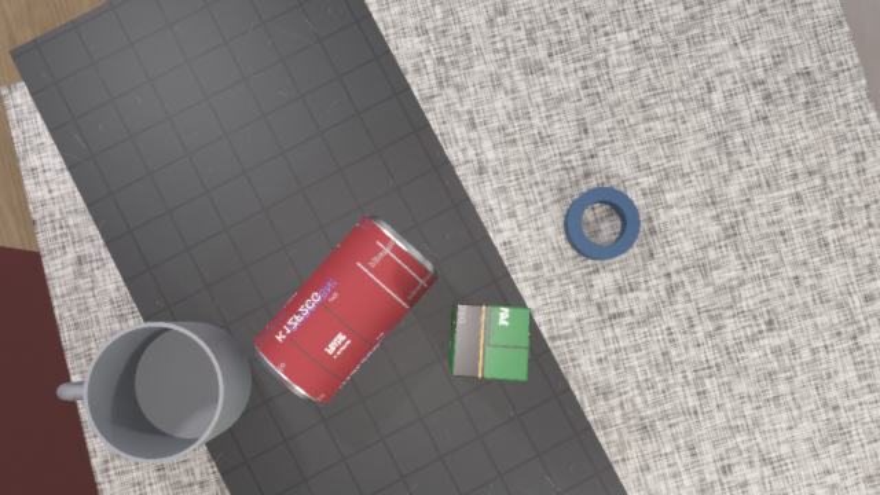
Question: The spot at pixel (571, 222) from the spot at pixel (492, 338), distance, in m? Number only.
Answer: 0.142

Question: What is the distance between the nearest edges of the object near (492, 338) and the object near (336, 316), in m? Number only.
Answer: 0.020

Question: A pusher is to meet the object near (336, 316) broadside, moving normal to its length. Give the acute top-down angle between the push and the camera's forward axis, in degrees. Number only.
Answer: 48

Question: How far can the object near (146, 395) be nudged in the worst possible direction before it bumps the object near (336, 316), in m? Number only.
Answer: 0.014

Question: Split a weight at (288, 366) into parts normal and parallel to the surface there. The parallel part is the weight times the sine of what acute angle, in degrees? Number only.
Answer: 1

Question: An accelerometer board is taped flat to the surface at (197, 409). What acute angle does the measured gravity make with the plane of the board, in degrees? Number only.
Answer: 90

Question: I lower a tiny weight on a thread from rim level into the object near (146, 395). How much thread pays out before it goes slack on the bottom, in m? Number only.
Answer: 0.082

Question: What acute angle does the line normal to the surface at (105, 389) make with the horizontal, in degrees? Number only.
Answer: 1

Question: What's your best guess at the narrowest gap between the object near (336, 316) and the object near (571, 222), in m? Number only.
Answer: 0.098

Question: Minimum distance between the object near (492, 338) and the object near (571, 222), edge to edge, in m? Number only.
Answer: 0.062

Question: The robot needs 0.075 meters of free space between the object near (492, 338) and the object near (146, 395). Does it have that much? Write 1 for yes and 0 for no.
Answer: 1

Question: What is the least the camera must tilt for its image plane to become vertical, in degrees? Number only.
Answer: 86

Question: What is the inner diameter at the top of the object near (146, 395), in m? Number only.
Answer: 0.081

